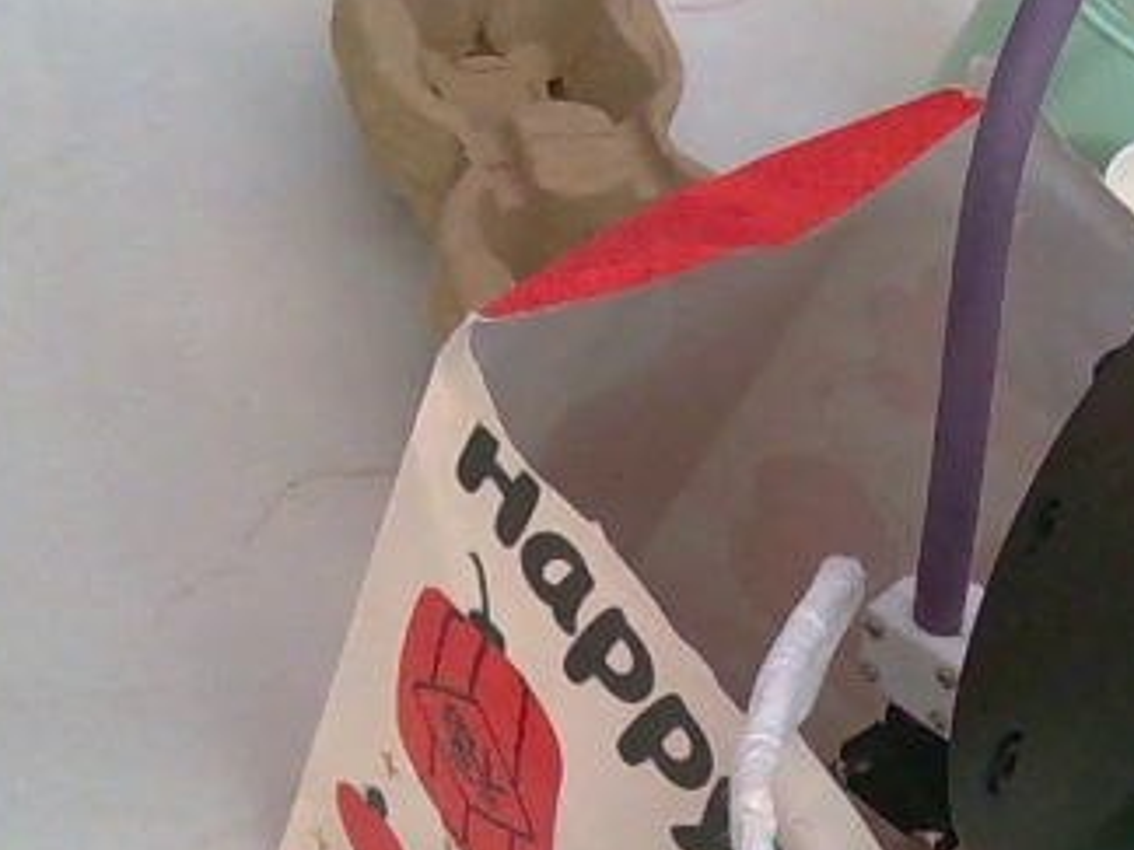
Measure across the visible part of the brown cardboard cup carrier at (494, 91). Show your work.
True span ≈ 11.2 cm
Opposite edges: (366, 140), (667, 25)
Apparent span = √((667 − 366)² + (140 − 25)²) = 322 px
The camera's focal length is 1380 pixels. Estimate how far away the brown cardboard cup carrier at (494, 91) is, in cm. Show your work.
Depth = focal length × true span ÷ apparent span = 1380 × 11.2 ÷ 322 = 48.0 cm
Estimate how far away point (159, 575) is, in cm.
41.0
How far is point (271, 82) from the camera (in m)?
0.507
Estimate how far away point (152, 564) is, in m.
0.411
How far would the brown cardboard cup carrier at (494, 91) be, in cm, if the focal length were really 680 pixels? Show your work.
Depth = focal length × true span ÷ apparent span = 680 × 11.2 ÷ 322 = 23.7 cm
